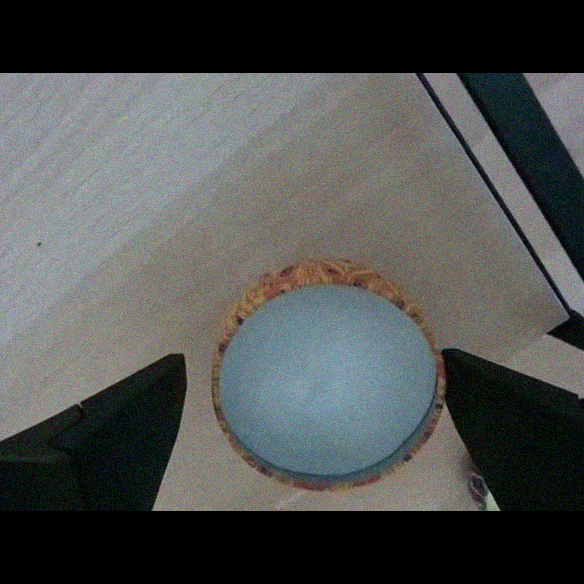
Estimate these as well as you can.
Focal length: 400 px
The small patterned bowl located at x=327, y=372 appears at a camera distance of 10 cm.
